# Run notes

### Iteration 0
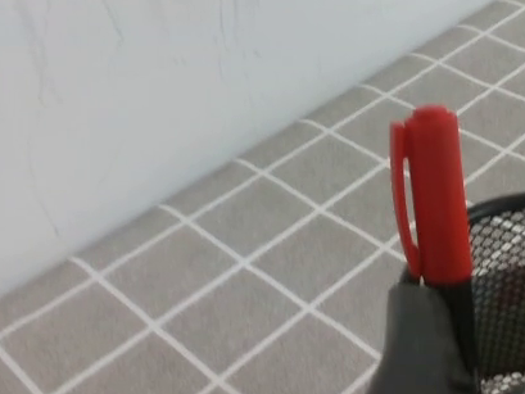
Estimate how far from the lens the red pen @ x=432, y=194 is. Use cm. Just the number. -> 17.9
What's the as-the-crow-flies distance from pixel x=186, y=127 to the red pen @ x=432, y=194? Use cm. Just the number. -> 21.4
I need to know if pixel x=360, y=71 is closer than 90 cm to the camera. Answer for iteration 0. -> Yes.

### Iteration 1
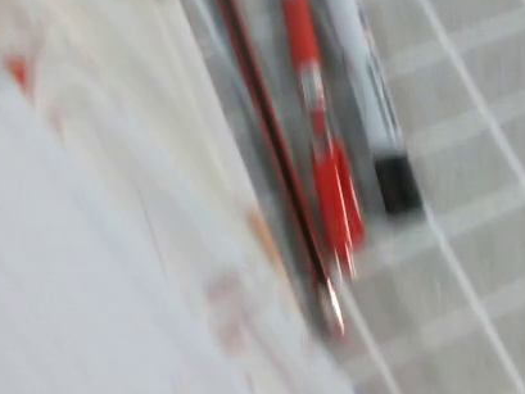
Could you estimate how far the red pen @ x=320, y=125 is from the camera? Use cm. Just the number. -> 31.8
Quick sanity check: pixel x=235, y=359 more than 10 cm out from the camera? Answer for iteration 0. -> Yes.
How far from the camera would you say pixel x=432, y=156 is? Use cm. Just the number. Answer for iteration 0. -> 17.6
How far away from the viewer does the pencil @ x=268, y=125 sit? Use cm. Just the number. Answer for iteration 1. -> 31.6
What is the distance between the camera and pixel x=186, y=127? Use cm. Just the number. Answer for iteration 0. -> 37.6
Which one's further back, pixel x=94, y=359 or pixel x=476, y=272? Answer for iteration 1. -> pixel x=476, y=272
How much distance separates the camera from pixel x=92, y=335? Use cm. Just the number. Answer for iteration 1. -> 24.0
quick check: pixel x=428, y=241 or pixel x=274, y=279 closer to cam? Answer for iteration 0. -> pixel x=428, y=241
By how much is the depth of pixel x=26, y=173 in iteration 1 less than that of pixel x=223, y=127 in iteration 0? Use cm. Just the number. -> 14.1
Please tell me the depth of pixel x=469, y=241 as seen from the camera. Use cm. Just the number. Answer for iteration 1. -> 31.9
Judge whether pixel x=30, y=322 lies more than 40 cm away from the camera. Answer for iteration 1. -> No.
